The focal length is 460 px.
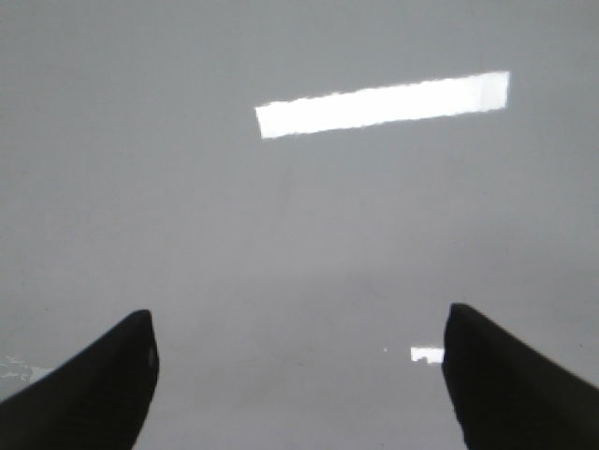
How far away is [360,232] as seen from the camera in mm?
344

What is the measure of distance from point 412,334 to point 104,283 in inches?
9.30

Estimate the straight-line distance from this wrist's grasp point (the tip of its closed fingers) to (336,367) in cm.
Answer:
22.4

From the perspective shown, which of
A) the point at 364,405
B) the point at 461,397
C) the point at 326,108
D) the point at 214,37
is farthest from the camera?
the point at 214,37

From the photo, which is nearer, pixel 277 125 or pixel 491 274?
pixel 491 274

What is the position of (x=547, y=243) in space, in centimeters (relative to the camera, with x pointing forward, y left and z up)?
(32.7, -17.3, -2.0)

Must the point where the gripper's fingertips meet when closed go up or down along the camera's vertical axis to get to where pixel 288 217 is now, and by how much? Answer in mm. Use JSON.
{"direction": "up", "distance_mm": 30}

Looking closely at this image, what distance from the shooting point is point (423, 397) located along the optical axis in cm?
31.8

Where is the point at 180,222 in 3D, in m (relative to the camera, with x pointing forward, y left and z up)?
(0.362, 0.097, -0.006)

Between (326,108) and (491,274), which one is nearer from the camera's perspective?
(491,274)

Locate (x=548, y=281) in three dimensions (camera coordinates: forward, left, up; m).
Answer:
(0.322, -0.171, -0.046)

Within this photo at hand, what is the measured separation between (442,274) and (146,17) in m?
0.331

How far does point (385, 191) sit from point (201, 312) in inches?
6.53

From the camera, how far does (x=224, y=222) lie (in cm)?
35.8

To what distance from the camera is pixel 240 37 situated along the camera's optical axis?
391 millimetres

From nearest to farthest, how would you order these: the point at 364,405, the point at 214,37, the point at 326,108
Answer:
the point at 364,405 → the point at 326,108 → the point at 214,37

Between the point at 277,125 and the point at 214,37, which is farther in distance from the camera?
the point at 214,37

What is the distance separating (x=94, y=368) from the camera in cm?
8.6

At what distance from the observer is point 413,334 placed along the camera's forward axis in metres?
0.325

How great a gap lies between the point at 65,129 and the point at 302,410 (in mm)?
298

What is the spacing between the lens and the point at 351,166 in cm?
35.5

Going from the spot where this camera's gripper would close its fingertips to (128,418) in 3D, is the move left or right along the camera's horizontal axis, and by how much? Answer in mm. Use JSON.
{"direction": "left", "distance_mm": 38}

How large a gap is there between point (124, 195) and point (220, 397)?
0.174 meters

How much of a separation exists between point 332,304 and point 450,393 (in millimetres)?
222

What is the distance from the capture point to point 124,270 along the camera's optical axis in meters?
0.359

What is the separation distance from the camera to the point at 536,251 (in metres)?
0.327

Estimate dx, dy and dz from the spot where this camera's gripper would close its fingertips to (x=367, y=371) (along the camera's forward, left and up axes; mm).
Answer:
(207, -44, -78)
